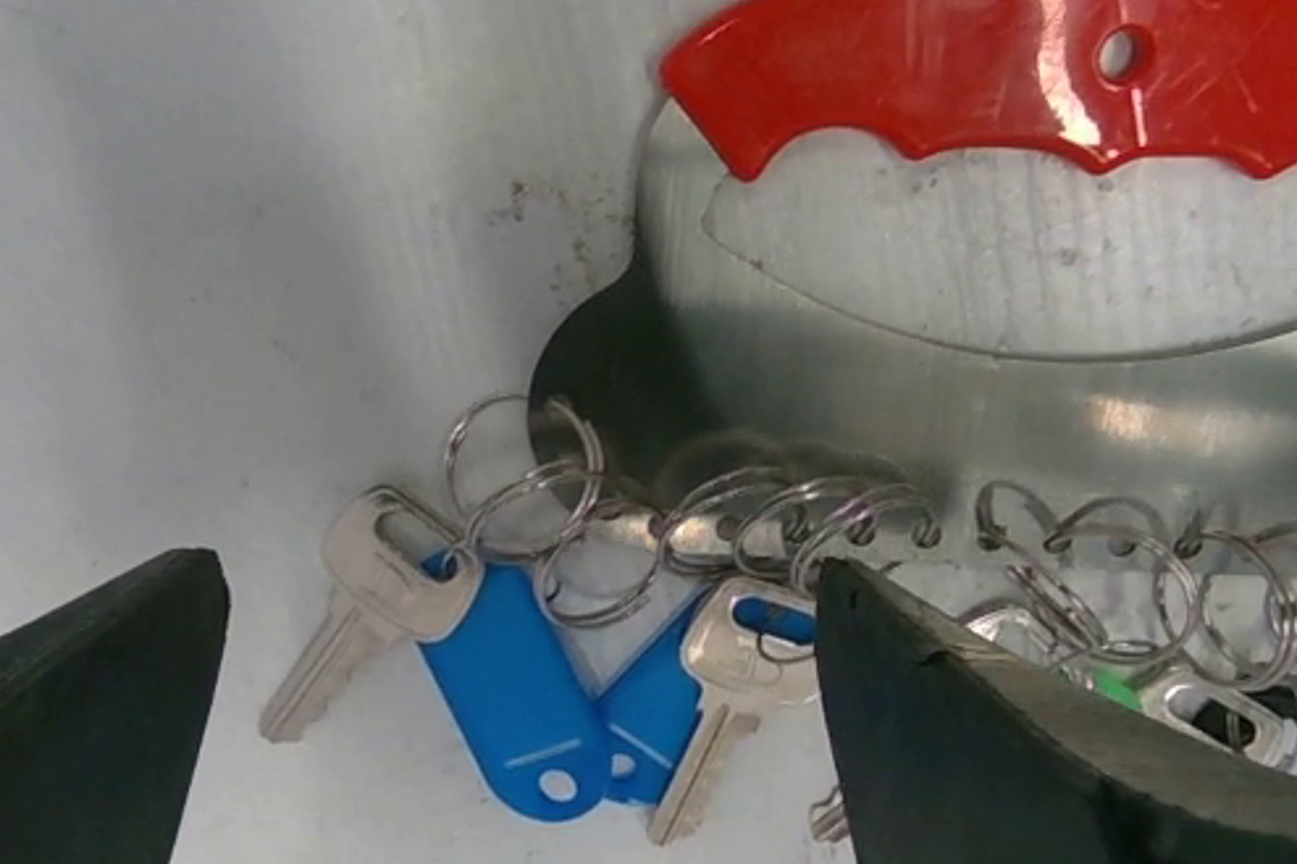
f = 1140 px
- Does a 5 cm opening suffice to grasp the blue-tagged key @ 502,670 across its width?
[A] Yes [B] No
- A
- how long the blue-tagged key @ 502,670 is?
[A] 3.9 cm [B] 5.8 cm [C] 2.6 cm
- A
